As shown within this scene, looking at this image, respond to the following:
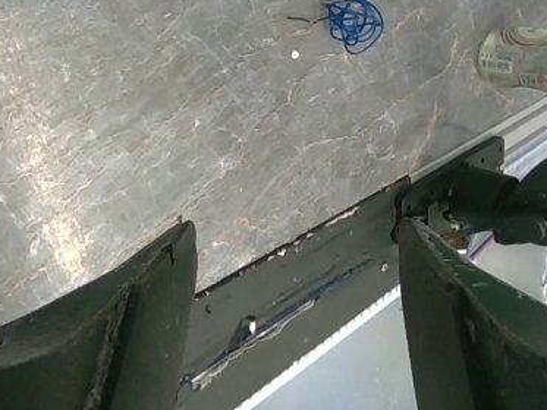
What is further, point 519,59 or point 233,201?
point 519,59

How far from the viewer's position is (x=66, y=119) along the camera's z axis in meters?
0.33

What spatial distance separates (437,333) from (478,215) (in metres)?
0.51

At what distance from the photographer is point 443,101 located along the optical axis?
1.896 ft

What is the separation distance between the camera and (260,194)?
0.44 meters

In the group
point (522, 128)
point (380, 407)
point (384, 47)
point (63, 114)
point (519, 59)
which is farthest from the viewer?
point (522, 128)

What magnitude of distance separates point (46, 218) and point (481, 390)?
304 mm

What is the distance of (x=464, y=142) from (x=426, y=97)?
0.10 metres

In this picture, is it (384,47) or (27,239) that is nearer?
(27,239)

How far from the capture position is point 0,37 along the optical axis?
0.30 meters

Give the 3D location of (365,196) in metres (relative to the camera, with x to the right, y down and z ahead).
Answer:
(0.086, -0.008, 0.533)

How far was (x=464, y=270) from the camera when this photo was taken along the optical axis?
0.352 feet

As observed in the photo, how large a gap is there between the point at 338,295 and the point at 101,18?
32.5 cm

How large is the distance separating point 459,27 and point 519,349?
21.91 inches

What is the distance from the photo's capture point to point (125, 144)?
359mm

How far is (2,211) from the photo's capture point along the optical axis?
0.32 meters

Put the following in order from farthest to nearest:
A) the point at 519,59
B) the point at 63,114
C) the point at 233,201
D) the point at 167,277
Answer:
1. the point at 519,59
2. the point at 233,201
3. the point at 63,114
4. the point at 167,277

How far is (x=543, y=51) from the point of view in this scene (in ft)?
1.78

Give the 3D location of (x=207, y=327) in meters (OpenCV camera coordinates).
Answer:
(-0.049, 0.091, 0.443)

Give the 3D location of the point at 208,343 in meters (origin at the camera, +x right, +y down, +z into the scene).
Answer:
(-0.048, 0.104, 0.448)

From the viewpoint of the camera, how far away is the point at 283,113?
438 mm

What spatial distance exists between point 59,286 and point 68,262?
0.01 meters

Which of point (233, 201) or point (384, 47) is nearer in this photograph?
point (233, 201)
